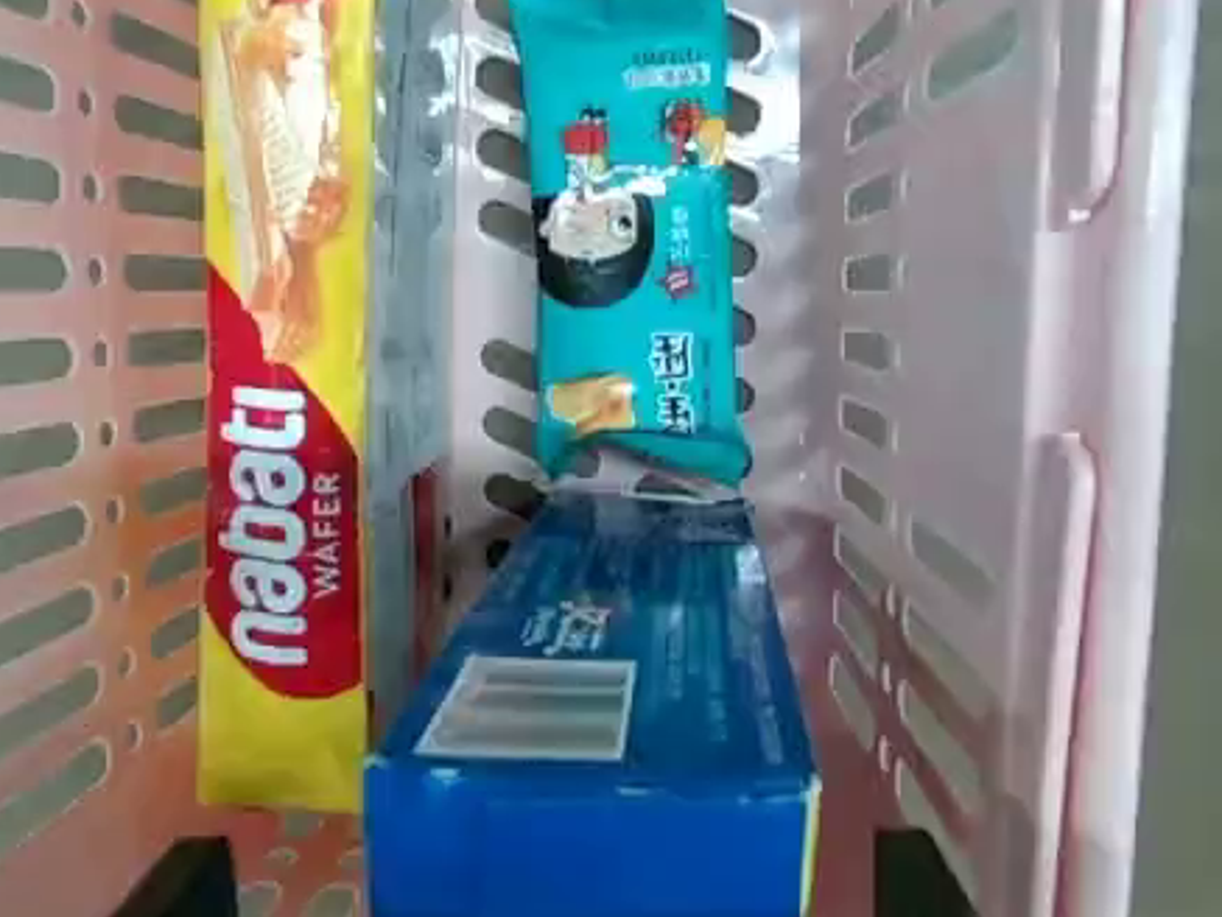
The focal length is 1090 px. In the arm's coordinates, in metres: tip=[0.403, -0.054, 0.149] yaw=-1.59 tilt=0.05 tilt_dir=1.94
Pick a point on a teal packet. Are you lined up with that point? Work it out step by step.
Teal packet: pixel (627, 247)
Where the gripper would land: (565, 839)
Gap right in the picture: about 0.005 m
Gap up in the picture: about 0.090 m
Picture right, in the arm's axes = (cos(yaw), sin(yaw)) = (cos(-1.59), sin(-1.59)) = (-0.019, -1.000)
Picture up, in the arm's axes = (-sin(yaw), cos(yaw)) = (1.000, -0.019)
Move = gap right * picture right + gap up * picture up = 0.005 * (-0.019, -1.000) + 0.090 * (1.000, -0.019) = (0.090, -0.007) m
Goal = tip + move = (0.403, -0.054) + (0.090, -0.007) = (0.493, -0.061) m
Distance to move = sqrt(0.090^2 + (-0.007)^2) = 0.090 m
Lined up (within 0.02 m)? 0.090 >= 0.02, so no
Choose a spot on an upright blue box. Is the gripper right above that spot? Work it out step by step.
Upright blue box: pixel (594, 820)
Where the gripper would land: (565, 839)
Gap right in the picture: about 0.007 m
Gap up in the picture: about 0.017 m
Picture right, in the arm's axes = (cos(yaw), sin(yaw)) = (cos(-1.59), sin(-1.59)) = (-0.019, -1.000)
Picture up, in the arm's axes = (-sin(yaw), cos(yaw)) = (1.000, -0.019)
Move = gap right * picture right + gap up * picture up = 0.007 * (-0.019, -1.000) + 0.017 * (1.000, -0.019) = (0.017, -0.007) m
Goal = tip + move = (0.403, -0.054) + (0.017, -0.007) = (0.420, -0.061) m
Distance to move = sqrt(0.017^2 + (-0.007)^2) = 0.018 m
Lined up (within 0.02 m)? 0.018 < 0.02, so yes
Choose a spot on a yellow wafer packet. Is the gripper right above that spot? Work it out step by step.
Yellow wafer packet: pixel (289, 348)
Where the gripper would land: (565, 839)
Gap right in the picture: about -0.054 m
Gap up in the picture: about 0.069 m
Picture right, in the arm's axes = (cos(yaw), sin(yaw)) = (cos(-1.59), sin(-1.59)) = (-0.019, -1.000)
Picture up, in the arm's axes = (-sin(yaw), cos(yaw)) = (1.000, -0.019)
Move = gap right * picture right + gap up * picture up = -0.054 * (-0.019, -1.000) + 0.069 * (1.000, -0.019) = (0.070, 0.053) m
Goal = tip + move = (0.403, -0.054) + (0.070, 0.053) = (0.473, -0.001) m
Distance to move = sqrt(0.070^2 + 0.053^2) = 0.088 m
Lined up (within 0.02 m)? 0.088 >= 0.02, so no
